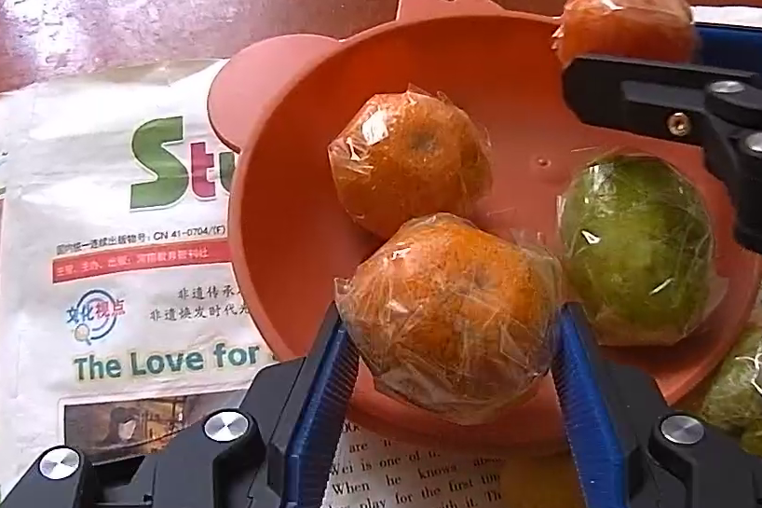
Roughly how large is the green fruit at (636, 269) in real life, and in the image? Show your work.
Physical size ≈ 5.0 cm
Opposite edges: (636, 155), (636, 344)
Size in the image = 344 − 155 = 189 px
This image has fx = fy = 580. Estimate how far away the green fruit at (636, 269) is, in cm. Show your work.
Depth = focal length × physical size ÷ size in the image = 580 × 5.0 ÷ 189 = 15.3 cm
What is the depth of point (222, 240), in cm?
15.5
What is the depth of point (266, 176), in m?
0.15
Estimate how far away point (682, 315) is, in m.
0.14
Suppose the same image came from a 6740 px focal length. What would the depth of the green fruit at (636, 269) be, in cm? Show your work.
Depth = focal length × physical size ÷ size in the image = 6740 × 5.0 ÷ 189 = 178.3 cm
